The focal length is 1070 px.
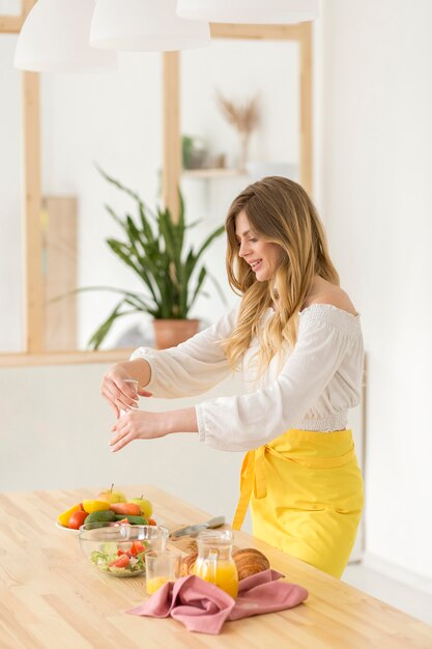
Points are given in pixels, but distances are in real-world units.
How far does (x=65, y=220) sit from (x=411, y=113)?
1.56 meters

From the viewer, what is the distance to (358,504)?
257cm

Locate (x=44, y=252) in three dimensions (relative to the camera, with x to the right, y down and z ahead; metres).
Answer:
(-0.76, -0.32, 4.73)

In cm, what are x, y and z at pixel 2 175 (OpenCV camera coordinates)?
(-92, -64, 461)

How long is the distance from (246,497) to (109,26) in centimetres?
114

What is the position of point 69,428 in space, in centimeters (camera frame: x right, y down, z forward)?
(-60, 43, 441)

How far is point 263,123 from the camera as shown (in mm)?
5078

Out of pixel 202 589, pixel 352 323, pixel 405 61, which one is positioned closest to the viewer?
pixel 202 589

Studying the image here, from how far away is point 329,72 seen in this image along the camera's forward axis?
16.5 feet

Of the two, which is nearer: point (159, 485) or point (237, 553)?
point (237, 553)

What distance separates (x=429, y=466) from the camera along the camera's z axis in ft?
14.5

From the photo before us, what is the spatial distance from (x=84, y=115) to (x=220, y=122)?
657 millimetres

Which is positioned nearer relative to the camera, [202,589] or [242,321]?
[202,589]

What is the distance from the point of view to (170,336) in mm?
4574

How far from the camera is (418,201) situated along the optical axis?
4.44 meters

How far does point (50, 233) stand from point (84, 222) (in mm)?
170

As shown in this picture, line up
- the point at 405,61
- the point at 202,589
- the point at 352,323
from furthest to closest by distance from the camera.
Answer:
the point at 405,61
the point at 352,323
the point at 202,589

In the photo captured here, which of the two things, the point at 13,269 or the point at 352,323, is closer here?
the point at 352,323

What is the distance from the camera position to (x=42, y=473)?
14.4 ft

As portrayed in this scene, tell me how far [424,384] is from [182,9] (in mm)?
2749

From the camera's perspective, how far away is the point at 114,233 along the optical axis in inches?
190

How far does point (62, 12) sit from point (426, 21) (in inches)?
91.2

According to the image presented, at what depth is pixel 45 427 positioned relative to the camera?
172 inches
